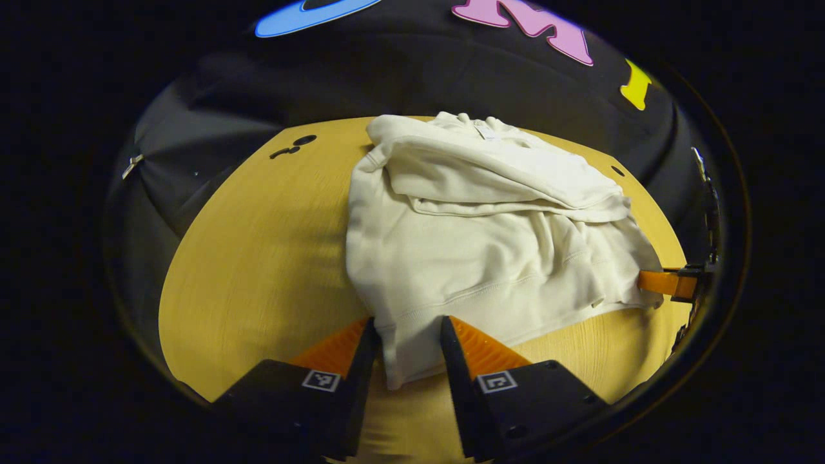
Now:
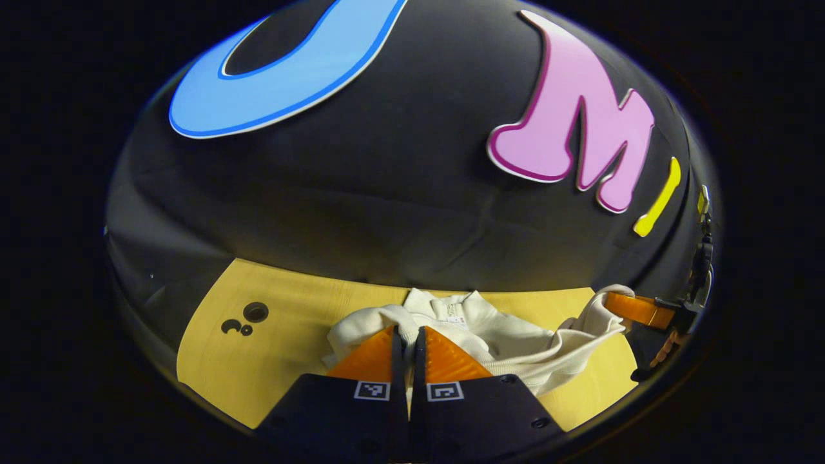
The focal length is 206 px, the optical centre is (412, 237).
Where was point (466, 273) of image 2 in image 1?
[478, 93]
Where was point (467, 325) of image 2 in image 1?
[490, 138]
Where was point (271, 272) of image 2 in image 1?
[319, 123]
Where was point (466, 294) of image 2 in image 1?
[487, 122]
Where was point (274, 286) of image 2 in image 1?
[323, 127]
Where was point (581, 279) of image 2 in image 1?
[594, 137]
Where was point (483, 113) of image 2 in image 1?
out of view
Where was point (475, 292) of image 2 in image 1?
[494, 120]
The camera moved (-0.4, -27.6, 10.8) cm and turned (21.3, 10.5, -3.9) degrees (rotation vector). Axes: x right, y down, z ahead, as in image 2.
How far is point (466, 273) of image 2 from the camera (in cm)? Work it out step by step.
Match in image 1: (478, 93)
Lens distortion: too large to triangulate
Depth by eye ≈ 35.0 cm
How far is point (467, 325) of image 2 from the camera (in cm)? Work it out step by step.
Match in image 1: (490, 138)
Lens distortion: too large to triangulate
Depth by eye ≈ 36.4 cm
